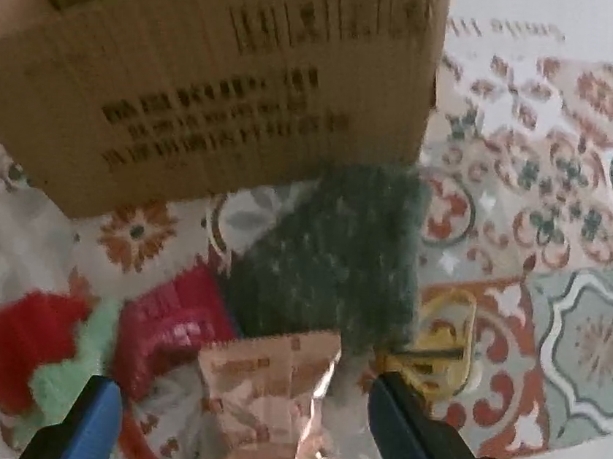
Prompt: Would a ruler show the magenta foil packet at (166, 334) as wider than 2 centimetres?
Response: yes

Prompt: Estimate depth: the magenta foil packet at (166, 334). I need it in cm. Say it as you would aloud.
Response: twenty-two centimetres

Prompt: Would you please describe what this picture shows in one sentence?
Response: A gripper's two dark fingertips reach over a colourful patterned surface holding a cardboard box, a dark green cloth-like item, a shiny copper-coloured packet, a magenta packet, a yellow object and something red and light green.

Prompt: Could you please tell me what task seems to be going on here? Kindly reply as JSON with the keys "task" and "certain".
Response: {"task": "possibly picking up one of the small items on the patterned surface, perhaps the packet between the gripper's fingers", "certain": false}

